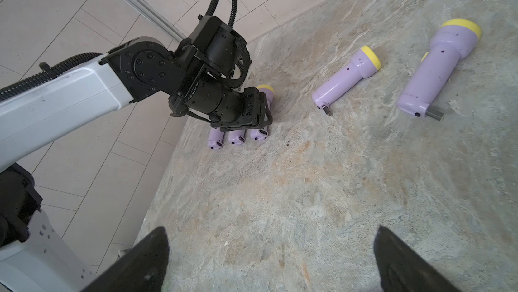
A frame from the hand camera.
fingertips to the plug at 327,111: 12 in
